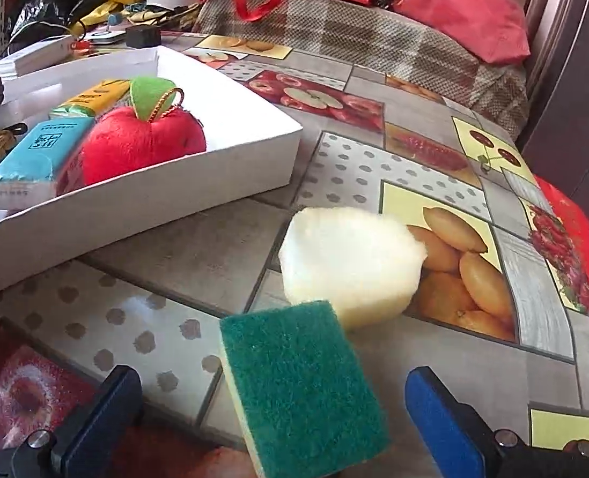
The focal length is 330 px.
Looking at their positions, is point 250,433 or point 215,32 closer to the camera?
point 250,433

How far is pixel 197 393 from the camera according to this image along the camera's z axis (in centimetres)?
10.8

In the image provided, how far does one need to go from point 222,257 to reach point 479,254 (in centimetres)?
17.2

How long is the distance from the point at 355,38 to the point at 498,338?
628 millimetres

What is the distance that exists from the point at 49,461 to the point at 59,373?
0.059 metres

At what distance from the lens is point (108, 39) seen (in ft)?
1.515

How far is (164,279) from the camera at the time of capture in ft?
0.468

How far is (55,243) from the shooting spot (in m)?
0.122

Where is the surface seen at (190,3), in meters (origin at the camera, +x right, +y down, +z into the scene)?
(-0.260, -0.641, 0.688)

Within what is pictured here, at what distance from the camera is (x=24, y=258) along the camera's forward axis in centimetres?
11.3

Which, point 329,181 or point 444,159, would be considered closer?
point 329,181

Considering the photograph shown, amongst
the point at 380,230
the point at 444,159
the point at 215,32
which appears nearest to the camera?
the point at 380,230

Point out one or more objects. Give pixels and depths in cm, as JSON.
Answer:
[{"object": "table", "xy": [551, 281], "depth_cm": 20.3}]

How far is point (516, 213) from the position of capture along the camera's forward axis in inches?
10.56

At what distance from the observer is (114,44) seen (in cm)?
47.0

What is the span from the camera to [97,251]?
0.145 m

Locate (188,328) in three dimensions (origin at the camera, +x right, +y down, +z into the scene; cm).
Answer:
(-4.3, 3.6, 12.7)

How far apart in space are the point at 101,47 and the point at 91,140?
494mm
